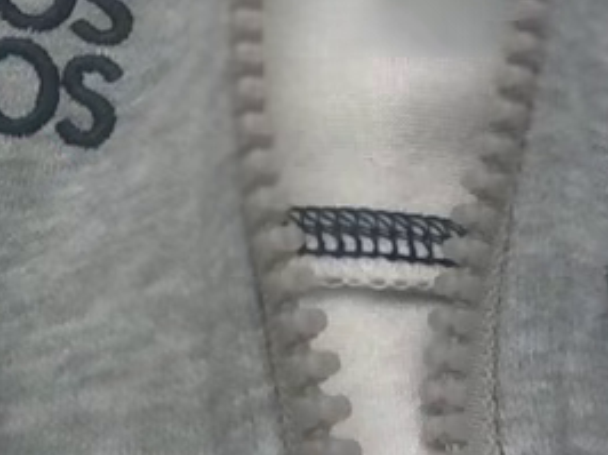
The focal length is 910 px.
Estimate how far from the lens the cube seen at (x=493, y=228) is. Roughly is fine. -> There isn't a cube in this view.
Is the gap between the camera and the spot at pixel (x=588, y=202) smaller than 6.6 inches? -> Yes
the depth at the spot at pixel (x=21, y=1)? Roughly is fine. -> 4 inches
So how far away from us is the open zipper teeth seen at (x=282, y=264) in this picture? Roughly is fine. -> 3 inches
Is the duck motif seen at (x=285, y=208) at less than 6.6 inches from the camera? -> There isn't a duck motif in this view.
